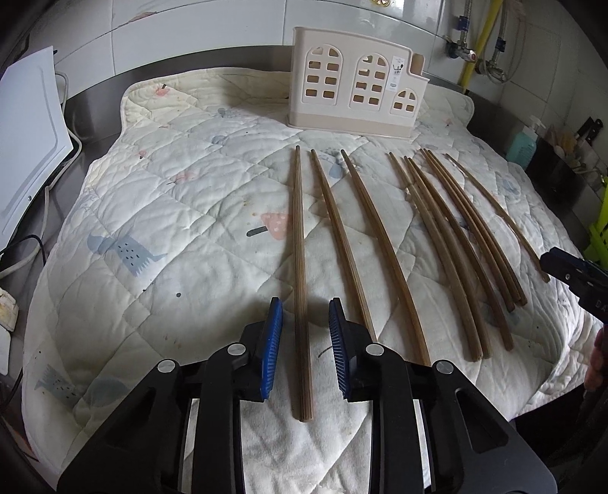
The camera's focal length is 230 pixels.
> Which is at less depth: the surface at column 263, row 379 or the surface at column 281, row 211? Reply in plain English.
Comparing the surface at column 263, row 379 and the surface at column 281, row 211, the smaller distance from the camera belongs to the surface at column 263, row 379.
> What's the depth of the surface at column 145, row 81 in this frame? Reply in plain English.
Measured from the camera, the surface at column 145, row 81 is 0.255m away.
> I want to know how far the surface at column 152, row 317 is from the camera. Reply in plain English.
The distance between the camera and the surface at column 152, row 317 comes out to 0.110m.
